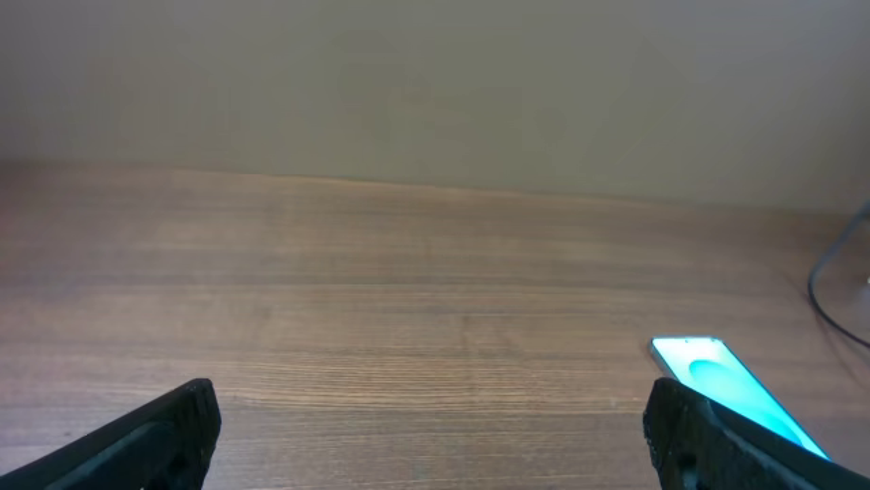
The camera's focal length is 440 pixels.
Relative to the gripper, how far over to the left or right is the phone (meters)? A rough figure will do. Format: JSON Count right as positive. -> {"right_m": 0.22}
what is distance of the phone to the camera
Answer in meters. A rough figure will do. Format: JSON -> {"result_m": 0.36}
